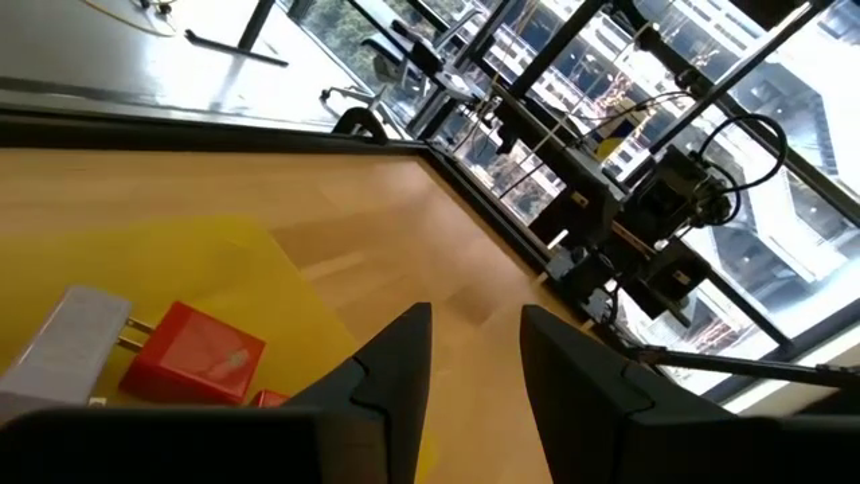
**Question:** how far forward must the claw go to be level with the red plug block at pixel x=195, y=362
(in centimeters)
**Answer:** 9.3

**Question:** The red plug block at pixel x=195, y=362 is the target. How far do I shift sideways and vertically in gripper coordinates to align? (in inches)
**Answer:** 5.3 left / 3.1 down

